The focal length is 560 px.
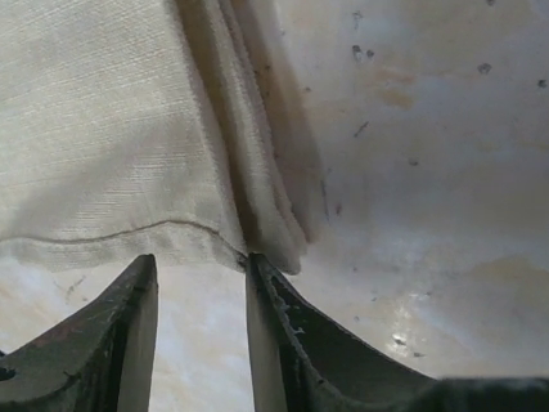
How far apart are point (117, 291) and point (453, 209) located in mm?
74

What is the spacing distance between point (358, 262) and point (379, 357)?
62 millimetres

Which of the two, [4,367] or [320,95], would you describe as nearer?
[4,367]

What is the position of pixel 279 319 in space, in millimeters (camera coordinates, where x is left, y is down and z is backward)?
(-1, 20, -98)

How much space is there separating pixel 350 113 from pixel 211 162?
4.1 centimetres

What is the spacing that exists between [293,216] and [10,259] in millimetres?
151

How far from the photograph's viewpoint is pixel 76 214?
0.640ft

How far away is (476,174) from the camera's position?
0.119 m

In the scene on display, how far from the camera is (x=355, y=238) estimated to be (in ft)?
0.470

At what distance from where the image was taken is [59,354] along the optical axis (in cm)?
7.9

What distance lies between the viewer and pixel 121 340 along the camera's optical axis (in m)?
0.089

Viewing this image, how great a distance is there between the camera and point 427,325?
0.148 meters

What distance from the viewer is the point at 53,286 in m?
0.244

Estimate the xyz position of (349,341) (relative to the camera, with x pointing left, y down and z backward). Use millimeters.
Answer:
(-12, 22, -91)

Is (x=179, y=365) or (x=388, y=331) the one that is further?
(x=179, y=365)

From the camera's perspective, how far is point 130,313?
9.9 centimetres

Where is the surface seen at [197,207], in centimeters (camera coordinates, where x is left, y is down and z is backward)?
(2.3, 0.0, -16.1)

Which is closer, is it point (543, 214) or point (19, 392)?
point (19, 392)

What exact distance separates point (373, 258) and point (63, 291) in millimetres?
157

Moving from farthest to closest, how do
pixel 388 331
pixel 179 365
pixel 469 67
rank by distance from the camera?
pixel 179 365, pixel 388 331, pixel 469 67

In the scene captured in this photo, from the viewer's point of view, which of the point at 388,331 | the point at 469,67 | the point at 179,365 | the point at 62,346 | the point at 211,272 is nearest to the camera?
the point at 62,346

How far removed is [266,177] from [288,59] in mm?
31

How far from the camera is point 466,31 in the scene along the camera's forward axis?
10.5 centimetres
